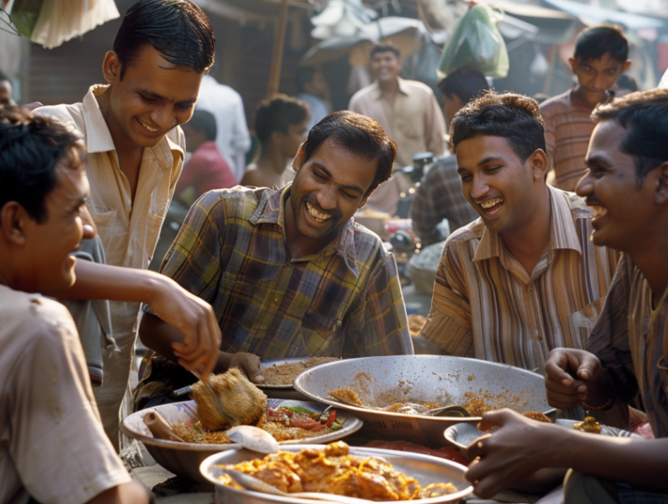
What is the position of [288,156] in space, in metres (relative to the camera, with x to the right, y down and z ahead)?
(-0.41, -0.87, 6.61)

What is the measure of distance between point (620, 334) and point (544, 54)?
562 inches

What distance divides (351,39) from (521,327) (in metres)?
8.66

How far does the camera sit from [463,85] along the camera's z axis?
5.82 m

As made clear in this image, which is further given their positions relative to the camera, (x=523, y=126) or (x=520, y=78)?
(x=520, y=78)

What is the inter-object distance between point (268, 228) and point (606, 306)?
1.34 m

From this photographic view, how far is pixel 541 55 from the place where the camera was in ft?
47.3

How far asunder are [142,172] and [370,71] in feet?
29.4

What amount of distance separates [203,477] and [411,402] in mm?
902

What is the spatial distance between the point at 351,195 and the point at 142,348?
12.0 feet

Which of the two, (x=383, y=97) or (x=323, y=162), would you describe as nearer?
(x=323, y=162)

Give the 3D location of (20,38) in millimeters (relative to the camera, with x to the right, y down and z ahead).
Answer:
(-4252, -2883, 9765)

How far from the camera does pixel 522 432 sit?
1556 millimetres

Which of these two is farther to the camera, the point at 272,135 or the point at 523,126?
the point at 272,135

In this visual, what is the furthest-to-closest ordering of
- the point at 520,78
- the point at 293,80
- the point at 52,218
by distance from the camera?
1. the point at 520,78
2. the point at 293,80
3. the point at 52,218

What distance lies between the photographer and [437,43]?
35.3 feet

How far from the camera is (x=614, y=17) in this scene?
51.7ft

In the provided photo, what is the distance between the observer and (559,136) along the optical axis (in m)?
5.22

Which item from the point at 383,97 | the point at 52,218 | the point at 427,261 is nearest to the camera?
the point at 52,218

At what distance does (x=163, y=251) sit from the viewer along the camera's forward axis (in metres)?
7.29

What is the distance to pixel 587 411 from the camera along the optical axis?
7.48 ft

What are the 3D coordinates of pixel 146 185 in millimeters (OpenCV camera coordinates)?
(-797, -284, 3081)

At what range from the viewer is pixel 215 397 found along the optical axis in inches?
80.3
